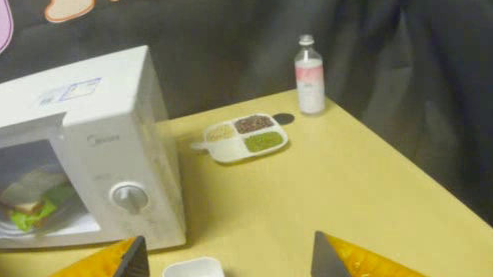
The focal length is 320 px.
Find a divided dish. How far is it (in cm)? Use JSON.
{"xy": [243, 137], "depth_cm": 62.6}
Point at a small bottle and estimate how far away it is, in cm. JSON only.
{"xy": [309, 76], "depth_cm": 62.3}
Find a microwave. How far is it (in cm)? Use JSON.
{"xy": [83, 131], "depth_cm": 30.6}
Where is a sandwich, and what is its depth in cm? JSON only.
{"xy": [33, 200], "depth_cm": 41.7}
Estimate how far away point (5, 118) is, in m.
0.334
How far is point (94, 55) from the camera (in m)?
0.650
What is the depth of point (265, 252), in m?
0.374
